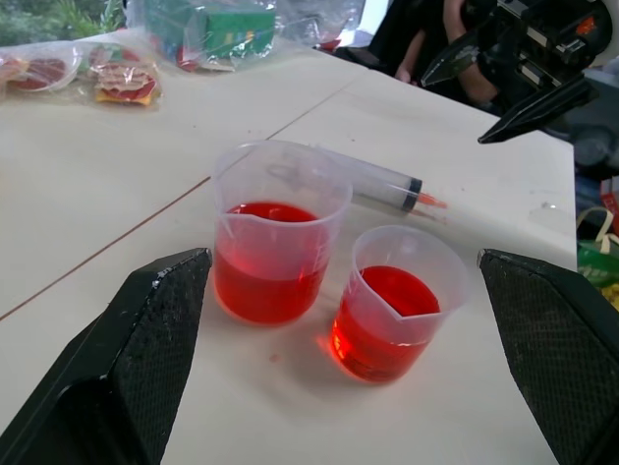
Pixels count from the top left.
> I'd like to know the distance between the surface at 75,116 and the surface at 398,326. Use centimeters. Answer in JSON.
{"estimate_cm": 43.4}
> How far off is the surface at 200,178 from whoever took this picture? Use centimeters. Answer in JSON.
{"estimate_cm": 40.3}
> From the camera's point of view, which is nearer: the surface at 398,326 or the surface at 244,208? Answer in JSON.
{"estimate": "surface at 398,326"}
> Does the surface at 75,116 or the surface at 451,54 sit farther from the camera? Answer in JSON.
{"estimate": "surface at 75,116"}
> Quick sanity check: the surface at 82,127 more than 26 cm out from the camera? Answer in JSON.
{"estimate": true}
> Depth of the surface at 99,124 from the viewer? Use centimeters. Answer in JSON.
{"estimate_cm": 44.3}
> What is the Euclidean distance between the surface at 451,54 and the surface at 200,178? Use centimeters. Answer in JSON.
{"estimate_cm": 25.7}
